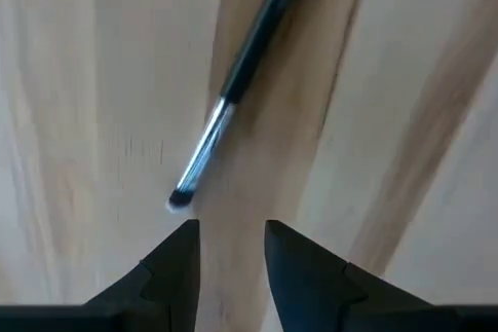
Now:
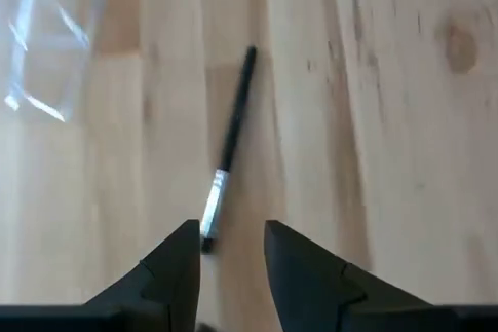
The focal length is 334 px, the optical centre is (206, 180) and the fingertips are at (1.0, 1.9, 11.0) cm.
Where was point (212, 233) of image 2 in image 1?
[193, 187]
